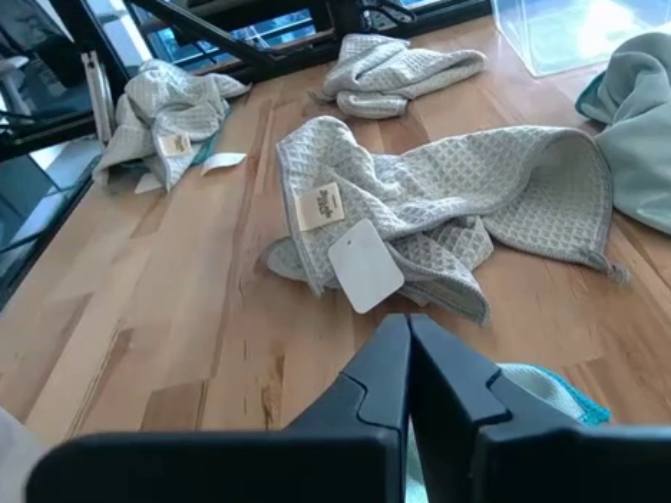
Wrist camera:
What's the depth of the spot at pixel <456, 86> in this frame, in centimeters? Approximately 50.8 centimeters
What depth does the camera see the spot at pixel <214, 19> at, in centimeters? Approximately 101.4 centimeters
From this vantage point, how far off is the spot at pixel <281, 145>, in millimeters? Approximately 328 millimeters
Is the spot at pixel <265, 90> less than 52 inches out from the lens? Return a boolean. True
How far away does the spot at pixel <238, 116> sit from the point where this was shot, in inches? Approximately 24.8 inches
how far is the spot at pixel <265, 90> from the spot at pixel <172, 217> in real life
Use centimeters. Approximately 30.1 centimeters
